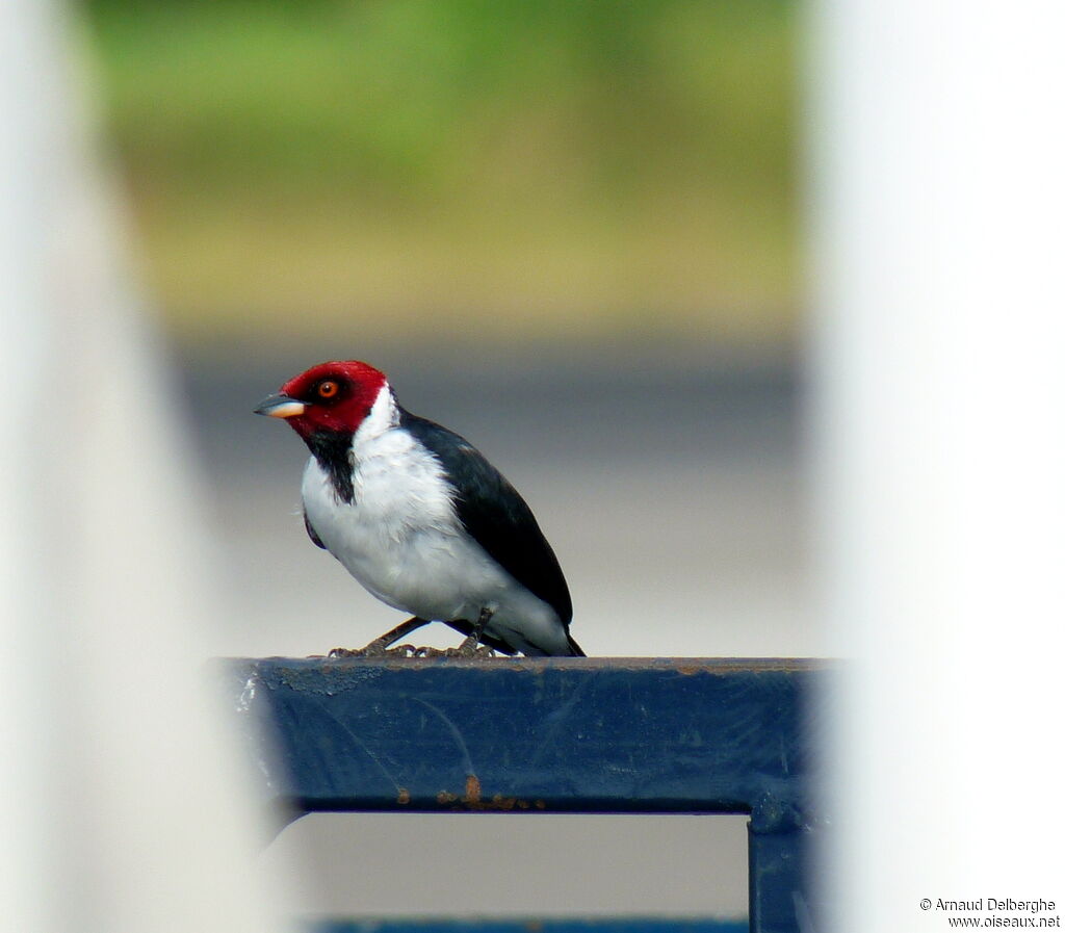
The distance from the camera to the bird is 840 millimeters.
